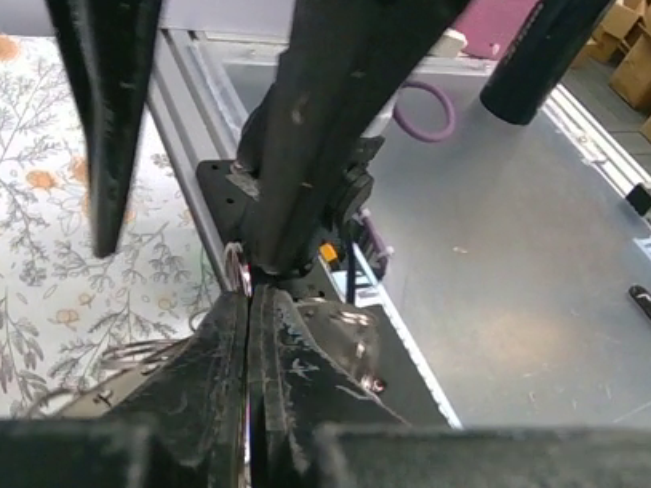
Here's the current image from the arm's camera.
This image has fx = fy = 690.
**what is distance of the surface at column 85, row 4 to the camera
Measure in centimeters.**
around 11.2 centimeters

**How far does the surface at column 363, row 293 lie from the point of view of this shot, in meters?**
around 0.552 meters

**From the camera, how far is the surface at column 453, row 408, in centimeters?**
around 50.4 centimeters

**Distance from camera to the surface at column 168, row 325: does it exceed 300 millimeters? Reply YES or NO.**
YES

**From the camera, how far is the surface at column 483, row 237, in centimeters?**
around 65.8 centimeters

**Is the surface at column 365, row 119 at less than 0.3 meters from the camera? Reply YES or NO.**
YES

